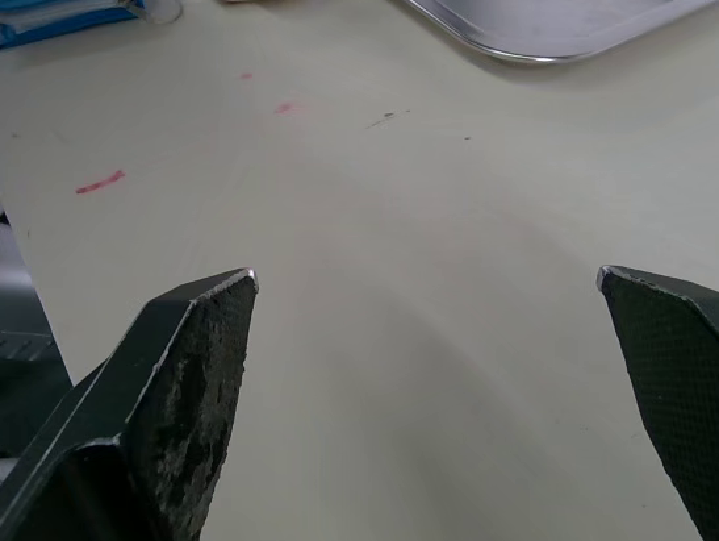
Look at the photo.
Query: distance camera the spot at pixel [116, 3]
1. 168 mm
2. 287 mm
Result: 2
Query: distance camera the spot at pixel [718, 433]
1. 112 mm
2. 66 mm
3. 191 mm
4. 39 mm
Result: 2
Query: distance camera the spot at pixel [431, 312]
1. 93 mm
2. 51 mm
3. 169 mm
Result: 3
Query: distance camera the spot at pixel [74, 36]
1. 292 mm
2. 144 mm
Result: 1
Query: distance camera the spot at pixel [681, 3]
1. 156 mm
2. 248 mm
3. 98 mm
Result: 2
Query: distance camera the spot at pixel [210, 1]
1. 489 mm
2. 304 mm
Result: 2
